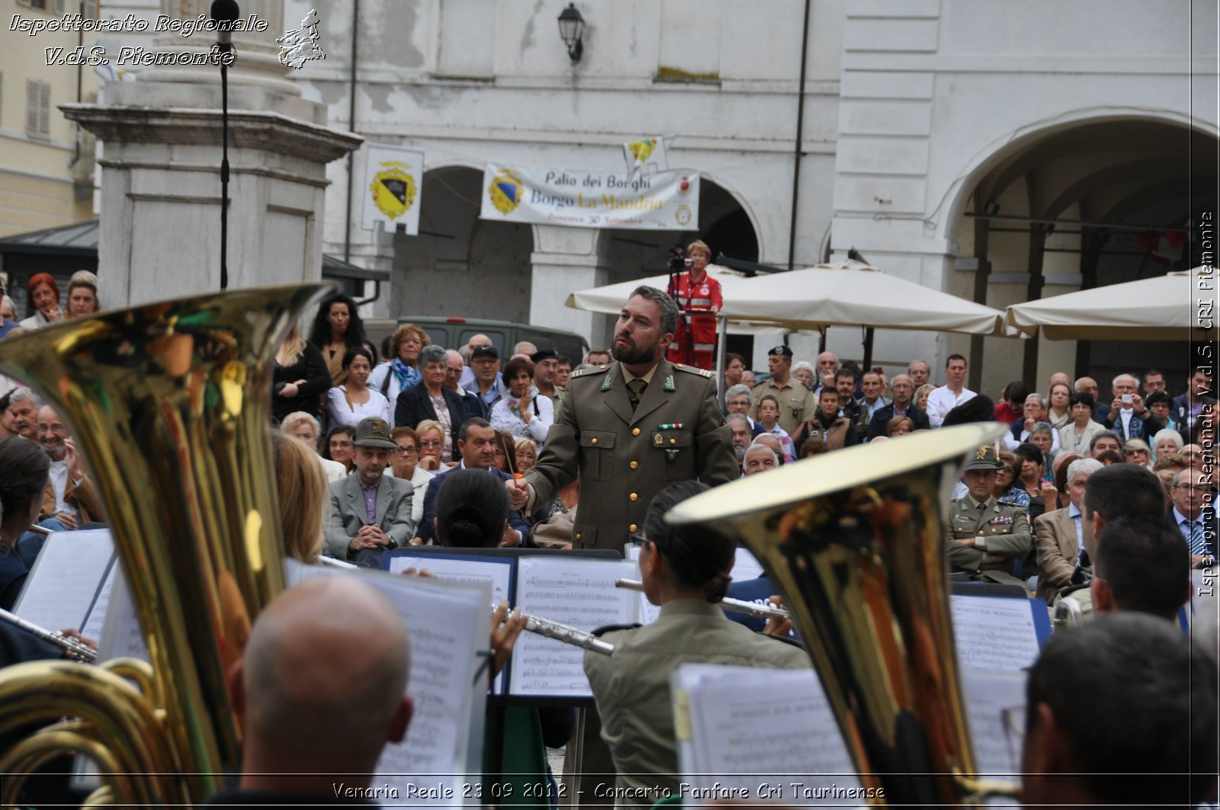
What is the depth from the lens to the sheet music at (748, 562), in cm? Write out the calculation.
Edge pixels: (741, 547), (741, 581)
Actual size across the view ≈ 11.9 cm
Size in pixels = 581 − 547 = 34 px
Focal length ≈ 1410 px
Depth = focal length × actual size ÷ size in pixels = 1410 × 11.9 ÷ 34 = 493.5 cm
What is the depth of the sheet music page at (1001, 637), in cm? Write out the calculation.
Edge pixels: (955, 636), (1038, 637)
Actual size across the view ≈ 23.9 cm
Size in pixels = √((1038 − 955)² + (637 − 636)²) = 83 px
Depth = focal length × actual size ÷ size in pixels = 1410 × 23.9 ÷ 83 = 406.0 cm
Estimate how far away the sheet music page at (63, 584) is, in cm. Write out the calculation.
Edge pixels: (75, 530), (54, 630)
Actual size across the view ≈ 27.8 cm
Size in pixels = √((75 − 54)² + (630 − 530)²) = 102 px
Depth = focal length × actual size ÷ size in pixels = 1410 × 27.8 ÷ 102 = 384.3 cm
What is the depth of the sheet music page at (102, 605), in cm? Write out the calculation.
Edge pixels: (118, 561), (82, 634)
Actual size across the view ≈ 21.8 cm
Size in pixels = √((118 − 82)² + (634 − 561)²) = 81 px
Depth = focal length × actual size ÷ size in pixels = 1410 × 21.8 ÷ 81 = 379.5 cm
